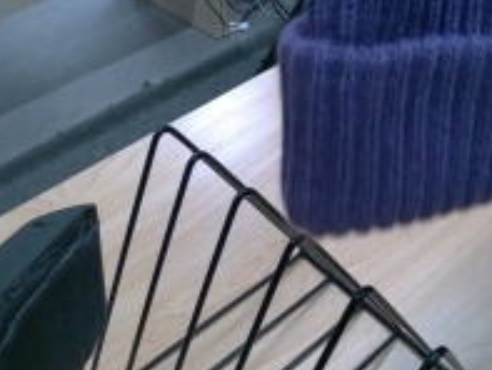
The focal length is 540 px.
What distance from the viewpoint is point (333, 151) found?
0.145 metres

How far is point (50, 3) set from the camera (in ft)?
6.489

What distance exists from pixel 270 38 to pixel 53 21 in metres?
0.759

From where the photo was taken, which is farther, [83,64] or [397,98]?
[83,64]

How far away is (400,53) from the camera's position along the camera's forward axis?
0.442 feet

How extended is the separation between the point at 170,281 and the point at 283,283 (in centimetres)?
8.3

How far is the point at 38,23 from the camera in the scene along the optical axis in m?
1.886

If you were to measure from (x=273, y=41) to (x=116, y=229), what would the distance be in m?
1.447

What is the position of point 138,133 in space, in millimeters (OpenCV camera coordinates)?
(-283, -135, 1443)

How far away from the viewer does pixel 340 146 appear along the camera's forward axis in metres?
0.144

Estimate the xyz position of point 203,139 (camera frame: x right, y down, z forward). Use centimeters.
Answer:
(-4.0, -4.3, 51.5)

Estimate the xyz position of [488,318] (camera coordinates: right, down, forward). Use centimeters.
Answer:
(16.6, 9.2, 36.3)

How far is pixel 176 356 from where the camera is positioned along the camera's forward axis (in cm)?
35.6

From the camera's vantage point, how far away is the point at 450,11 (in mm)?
133

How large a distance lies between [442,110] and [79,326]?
0.342ft

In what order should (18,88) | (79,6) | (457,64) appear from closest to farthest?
(457,64)
(18,88)
(79,6)

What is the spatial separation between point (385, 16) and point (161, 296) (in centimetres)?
30.1

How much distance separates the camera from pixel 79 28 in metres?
1.846

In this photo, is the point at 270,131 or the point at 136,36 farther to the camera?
the point at 136,36

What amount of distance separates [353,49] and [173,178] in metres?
0.356

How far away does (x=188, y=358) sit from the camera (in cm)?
35.3

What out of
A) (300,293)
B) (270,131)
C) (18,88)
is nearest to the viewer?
(300,293)

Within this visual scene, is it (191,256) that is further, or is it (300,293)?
(191,256)
